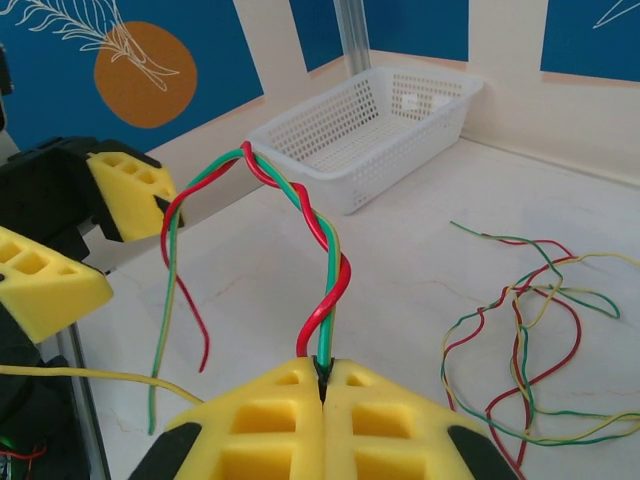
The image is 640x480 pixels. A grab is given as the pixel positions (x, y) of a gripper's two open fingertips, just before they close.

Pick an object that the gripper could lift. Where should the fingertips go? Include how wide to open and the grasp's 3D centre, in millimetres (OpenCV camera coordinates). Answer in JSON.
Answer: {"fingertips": [[156, 337], [178, 348]], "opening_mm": 45, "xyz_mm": [-195, 133, 505]}

